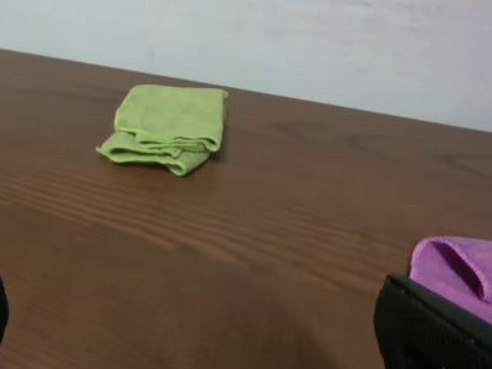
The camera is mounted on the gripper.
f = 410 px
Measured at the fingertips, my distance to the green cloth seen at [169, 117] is 36 cm.
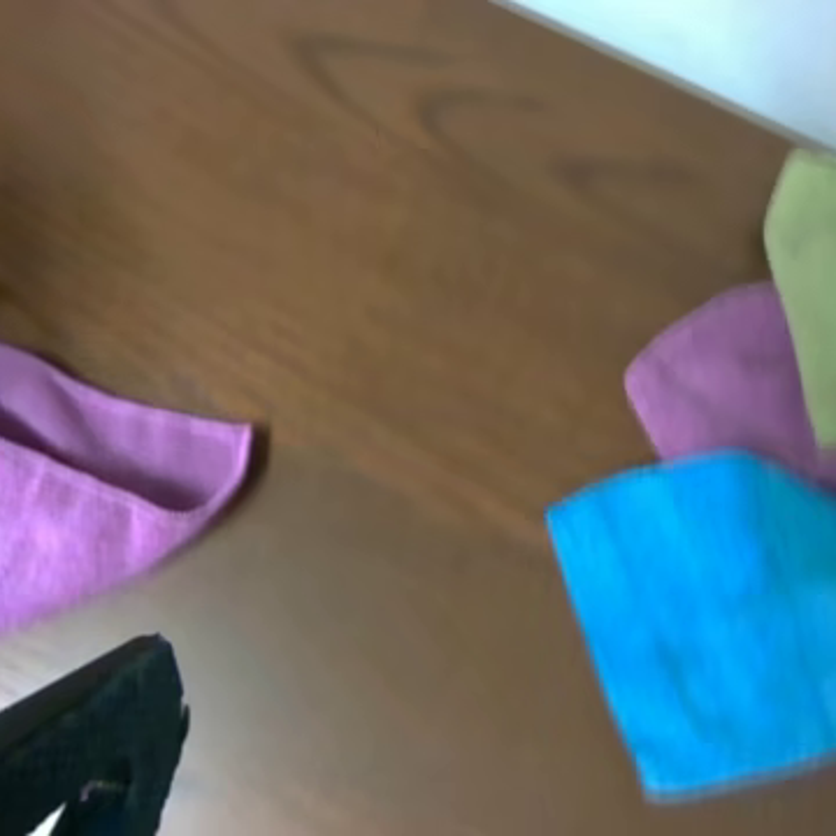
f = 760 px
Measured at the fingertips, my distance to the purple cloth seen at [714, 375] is 39 cm.
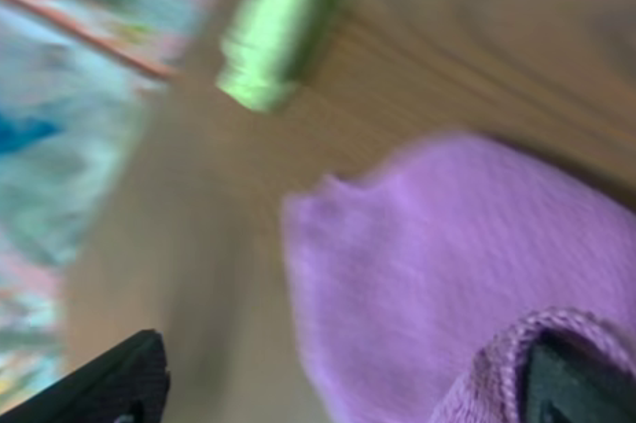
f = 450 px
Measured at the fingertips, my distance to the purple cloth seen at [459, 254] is 16 cm.
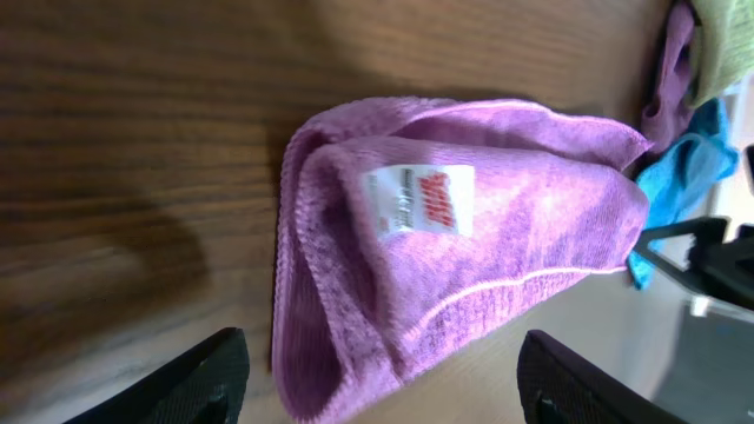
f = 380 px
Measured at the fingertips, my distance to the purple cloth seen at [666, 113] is 41 cm.
